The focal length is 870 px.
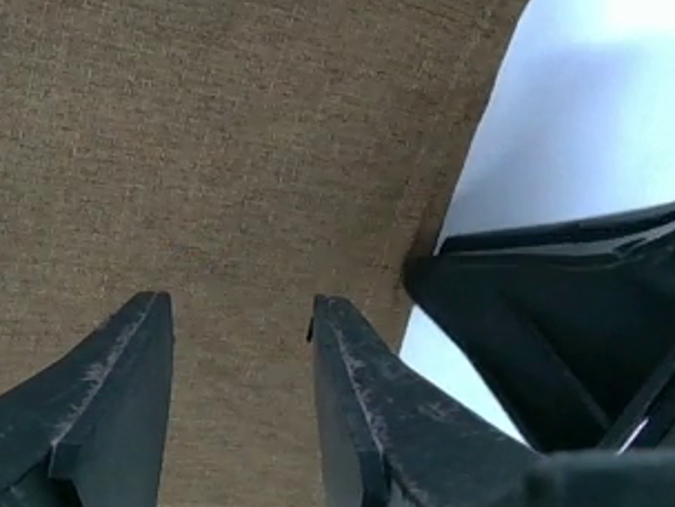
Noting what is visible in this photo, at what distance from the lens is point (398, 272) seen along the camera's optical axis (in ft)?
0.93

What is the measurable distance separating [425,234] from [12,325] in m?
0.13

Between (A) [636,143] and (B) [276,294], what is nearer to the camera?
(B) [276,294]

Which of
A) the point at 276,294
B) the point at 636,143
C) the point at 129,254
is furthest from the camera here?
the point at 636,143

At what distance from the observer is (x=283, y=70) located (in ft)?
0.78

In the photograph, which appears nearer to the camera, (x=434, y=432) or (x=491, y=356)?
(x=434, y=432)

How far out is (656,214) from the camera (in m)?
0.24

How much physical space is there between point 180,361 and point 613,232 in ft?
0.43

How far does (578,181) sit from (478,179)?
40 mm

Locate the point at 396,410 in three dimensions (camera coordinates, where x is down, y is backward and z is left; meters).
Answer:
(0.018, -0.103, -0.007)

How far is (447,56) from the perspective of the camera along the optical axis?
0.26m

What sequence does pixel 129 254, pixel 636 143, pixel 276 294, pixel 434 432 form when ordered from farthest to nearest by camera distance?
pixel 636 143, pixel 276 294, pixel 129 254, pixel 434 432

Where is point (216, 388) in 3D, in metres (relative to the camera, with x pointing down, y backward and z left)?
(0.042, -0.272, 0.038)

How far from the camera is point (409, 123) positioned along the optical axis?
260mm

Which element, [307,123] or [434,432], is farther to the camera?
[307,123]

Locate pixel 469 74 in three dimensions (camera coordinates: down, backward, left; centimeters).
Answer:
(-5.4, -26.1, -3.9)

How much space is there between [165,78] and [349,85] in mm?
54

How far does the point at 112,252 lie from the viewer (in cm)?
23.8

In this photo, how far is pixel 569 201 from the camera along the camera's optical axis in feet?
0.98

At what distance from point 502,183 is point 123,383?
0.627ft

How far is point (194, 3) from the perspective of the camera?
21.8cm

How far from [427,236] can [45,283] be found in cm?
11.9

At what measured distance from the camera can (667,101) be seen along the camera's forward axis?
0.976ft
